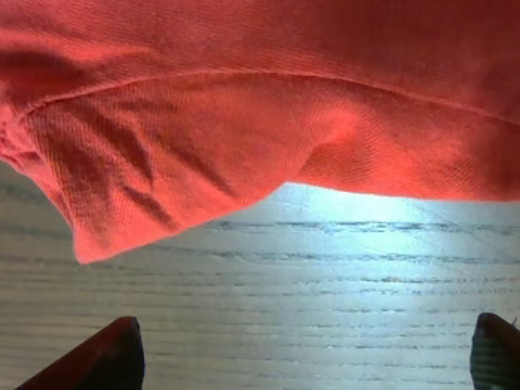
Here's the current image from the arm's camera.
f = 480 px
fingers-to-red cloth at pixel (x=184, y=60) vertical offset, tool frame ... Up by 0.050 metres.
the red cloth horizontal side vs hand ... Left.
